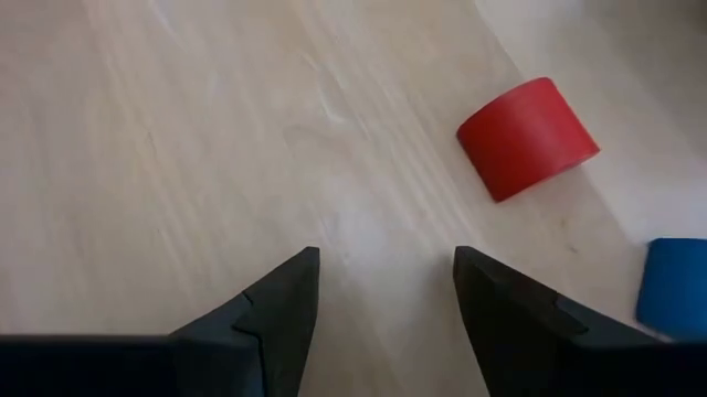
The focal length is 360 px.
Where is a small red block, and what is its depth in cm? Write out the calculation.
Location: (527, 137)
Edge pixels: (475, 168), (572, 110)
Span in pixels = sqrt((572 - 475)^2 + (168 - 110)^2) = 113 px
Actual span ≈ 3.2 cm
Distance from the camera = focal length * actual span / span in pixels = 360 * 3.2 / 113 = 10.2 cm
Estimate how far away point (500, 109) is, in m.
0.102
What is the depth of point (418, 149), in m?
0.114
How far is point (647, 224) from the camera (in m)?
0.119
